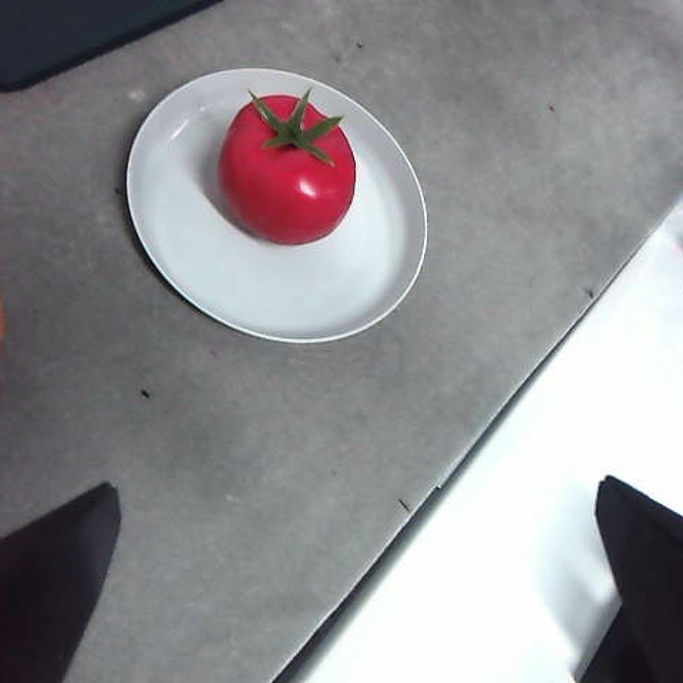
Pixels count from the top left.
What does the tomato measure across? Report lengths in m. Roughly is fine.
0.08
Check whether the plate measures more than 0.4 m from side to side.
no
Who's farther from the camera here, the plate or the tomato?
plate
